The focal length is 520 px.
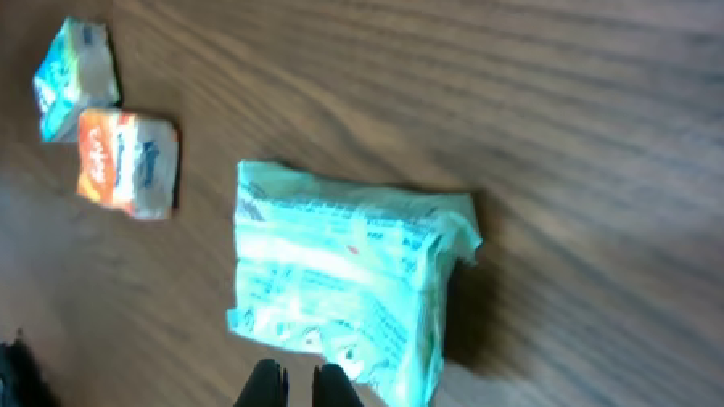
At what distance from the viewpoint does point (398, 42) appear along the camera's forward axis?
0.597ft

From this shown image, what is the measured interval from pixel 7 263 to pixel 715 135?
1.866 feet

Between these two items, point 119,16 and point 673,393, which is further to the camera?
point 119,16

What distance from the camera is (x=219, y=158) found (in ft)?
0.83

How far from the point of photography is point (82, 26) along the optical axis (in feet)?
0.96

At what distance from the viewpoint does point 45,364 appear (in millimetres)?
448

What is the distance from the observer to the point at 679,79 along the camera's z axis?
135 millimetres

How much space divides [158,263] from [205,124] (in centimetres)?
9.7

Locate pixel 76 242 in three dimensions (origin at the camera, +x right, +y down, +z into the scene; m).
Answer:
(-0.215, 0.029, 0.374)

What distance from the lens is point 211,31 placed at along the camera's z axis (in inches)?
9.61

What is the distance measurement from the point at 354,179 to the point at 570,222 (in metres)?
0.08

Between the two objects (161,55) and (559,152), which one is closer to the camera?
(559,152)

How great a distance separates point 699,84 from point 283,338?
0.15 metres

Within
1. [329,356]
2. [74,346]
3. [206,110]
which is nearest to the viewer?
[329,356]

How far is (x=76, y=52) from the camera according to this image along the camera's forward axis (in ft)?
0.94

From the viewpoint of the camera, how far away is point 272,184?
7.94 inches

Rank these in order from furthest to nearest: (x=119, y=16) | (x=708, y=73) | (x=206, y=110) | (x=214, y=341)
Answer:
(x=119, y=16) > (x=214, y=341) > (x=206, y=110) > (x=708, y=73)

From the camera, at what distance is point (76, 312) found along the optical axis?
38.9 cm

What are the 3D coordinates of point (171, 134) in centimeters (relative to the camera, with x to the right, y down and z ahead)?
(-10.0, -3.6, 26.5)

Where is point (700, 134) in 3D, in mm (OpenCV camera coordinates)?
(82, -17, 133)

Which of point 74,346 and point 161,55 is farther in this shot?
point 74,346

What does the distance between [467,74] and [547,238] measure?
56 mm

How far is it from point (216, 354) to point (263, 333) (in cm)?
9.0
